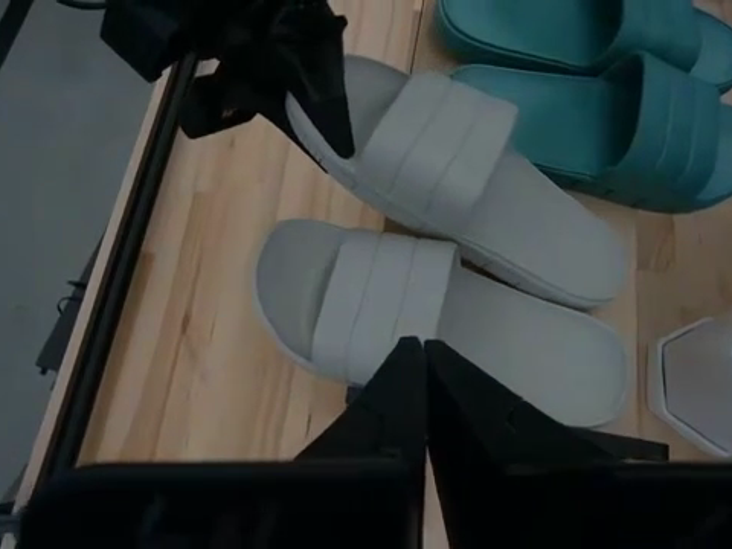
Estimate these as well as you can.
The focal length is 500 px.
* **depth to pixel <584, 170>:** 0.365m
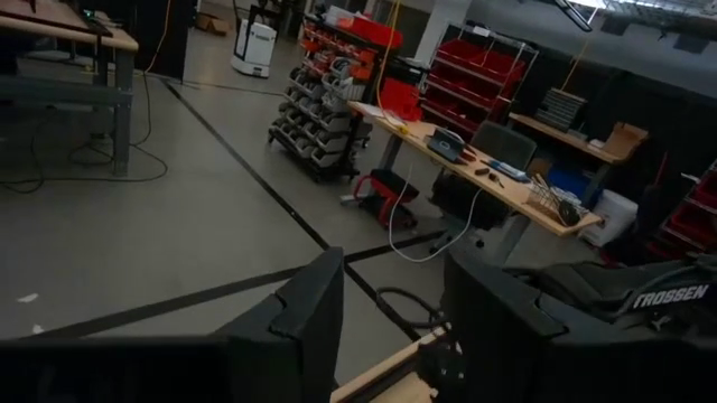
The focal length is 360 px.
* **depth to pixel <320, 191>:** 3.130m
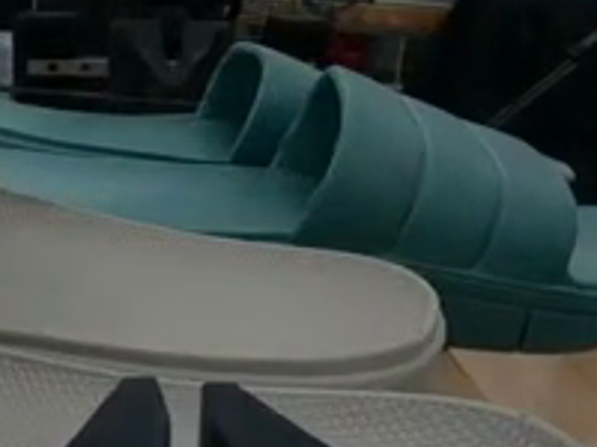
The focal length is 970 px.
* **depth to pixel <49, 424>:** 0.175m
